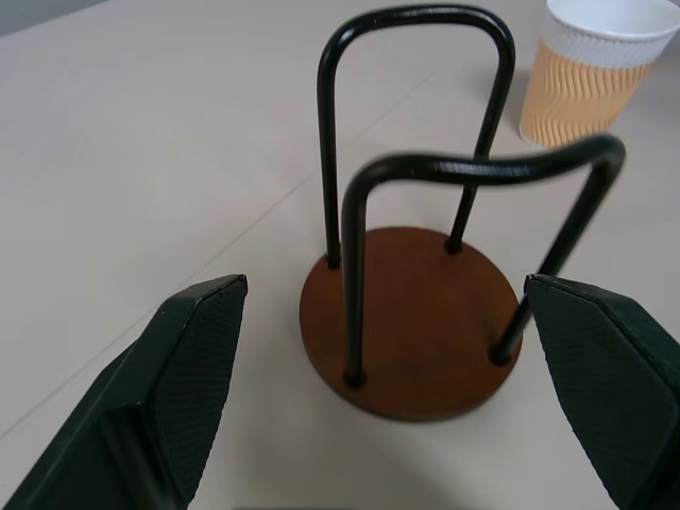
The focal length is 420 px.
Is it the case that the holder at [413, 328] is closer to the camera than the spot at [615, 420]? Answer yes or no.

no

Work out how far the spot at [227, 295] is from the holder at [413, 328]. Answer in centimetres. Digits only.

12.6

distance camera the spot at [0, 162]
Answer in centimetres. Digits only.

30.3

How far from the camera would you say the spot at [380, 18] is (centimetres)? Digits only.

13.2

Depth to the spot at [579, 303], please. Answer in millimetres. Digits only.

81

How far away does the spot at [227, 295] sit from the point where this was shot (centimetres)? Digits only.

9.2

